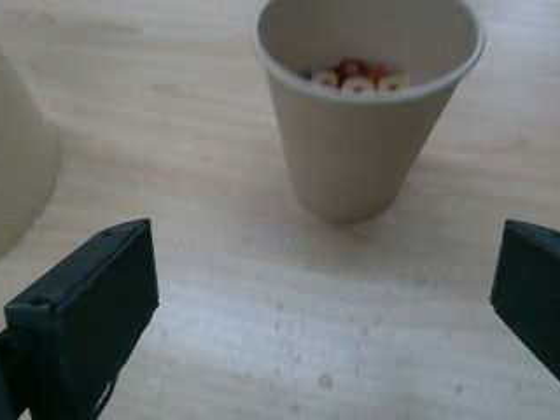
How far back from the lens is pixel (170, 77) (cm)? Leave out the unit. 24.0
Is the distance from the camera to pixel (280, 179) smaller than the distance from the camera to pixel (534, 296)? no
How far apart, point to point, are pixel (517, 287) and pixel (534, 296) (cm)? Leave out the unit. 0.5
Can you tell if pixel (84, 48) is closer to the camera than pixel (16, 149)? no
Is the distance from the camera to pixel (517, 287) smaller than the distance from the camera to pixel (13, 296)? yes
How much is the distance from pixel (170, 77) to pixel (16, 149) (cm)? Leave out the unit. 10.1
